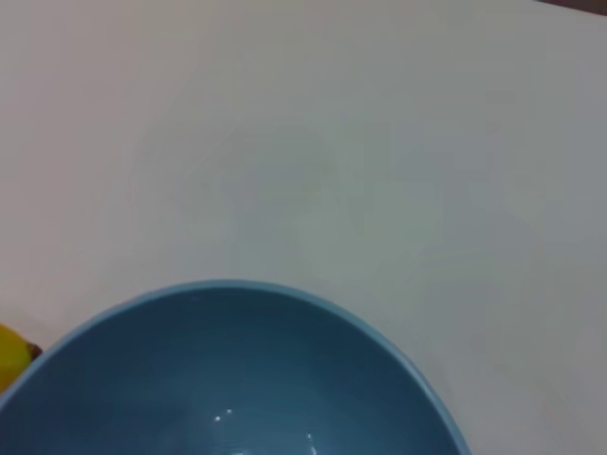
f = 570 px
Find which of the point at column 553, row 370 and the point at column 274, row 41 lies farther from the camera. the point at column 274, row 41
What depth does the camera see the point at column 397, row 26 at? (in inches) approx. 15.1 in
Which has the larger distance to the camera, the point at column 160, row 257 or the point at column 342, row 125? the point at column 342, row 125
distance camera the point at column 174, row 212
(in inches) approx. 11.7 in
